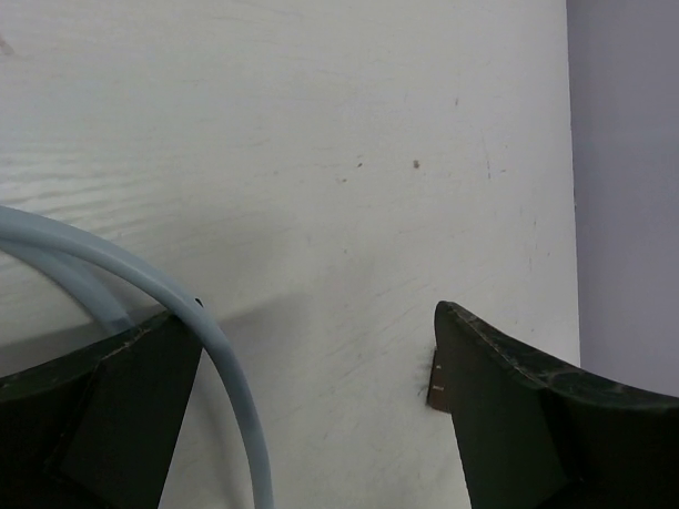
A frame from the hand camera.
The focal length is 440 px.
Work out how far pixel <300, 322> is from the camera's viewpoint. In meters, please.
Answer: 0.19m
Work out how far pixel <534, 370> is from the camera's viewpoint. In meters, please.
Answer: 0.08m
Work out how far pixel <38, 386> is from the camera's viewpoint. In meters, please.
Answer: 0.07m
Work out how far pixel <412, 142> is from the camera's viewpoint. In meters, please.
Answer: 0.26m
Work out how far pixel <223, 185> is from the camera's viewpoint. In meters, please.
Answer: 0.16m
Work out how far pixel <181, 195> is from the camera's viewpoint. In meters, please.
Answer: 0.15m
